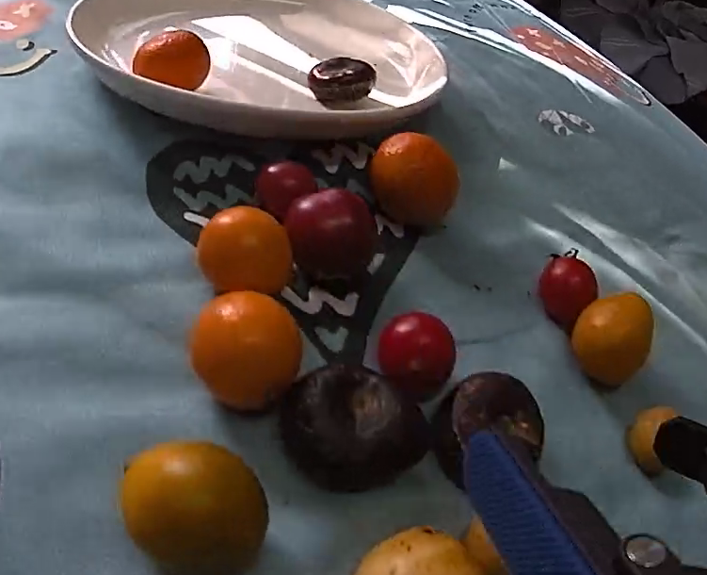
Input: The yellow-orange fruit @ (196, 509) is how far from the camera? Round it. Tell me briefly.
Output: Along the camera's viewing axis, the yellow-orange fruit @ (196, 509) is 13 cm out.
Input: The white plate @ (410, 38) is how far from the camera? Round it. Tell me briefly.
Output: Along the camera's viewing axis, the white plate @ (410, 38) is 41 cm out.
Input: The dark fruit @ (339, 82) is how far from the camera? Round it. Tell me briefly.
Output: Along the camera's viewing axis, the dark fruit @ (339, 82) is 33 cm out.
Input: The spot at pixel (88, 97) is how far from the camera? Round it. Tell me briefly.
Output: Along the camera's viewing axis, the spot at pixel (88, 97) is 30 cm out.
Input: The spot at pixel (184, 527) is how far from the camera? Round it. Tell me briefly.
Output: Along the camera's viewing axis, the spot at pixel (184, 527) is 13 cm out.
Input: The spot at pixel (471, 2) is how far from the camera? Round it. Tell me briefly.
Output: Along the camera's viewing axis, the spot at pixel (471, 2) is 61 cm out.
